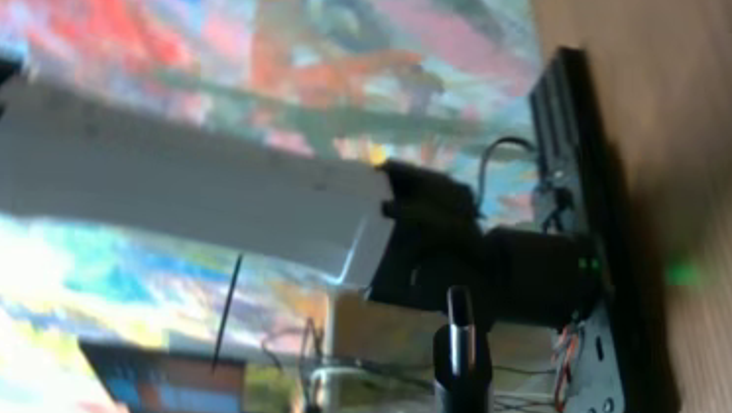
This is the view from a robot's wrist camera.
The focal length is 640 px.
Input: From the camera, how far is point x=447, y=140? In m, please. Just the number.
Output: 1.189
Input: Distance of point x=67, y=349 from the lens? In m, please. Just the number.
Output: 2.198
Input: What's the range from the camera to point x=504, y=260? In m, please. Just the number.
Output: 0.377
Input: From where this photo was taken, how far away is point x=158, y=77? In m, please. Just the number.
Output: 1.114
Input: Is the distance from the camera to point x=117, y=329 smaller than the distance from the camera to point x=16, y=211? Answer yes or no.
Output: No
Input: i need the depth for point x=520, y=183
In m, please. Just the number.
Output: 1.265
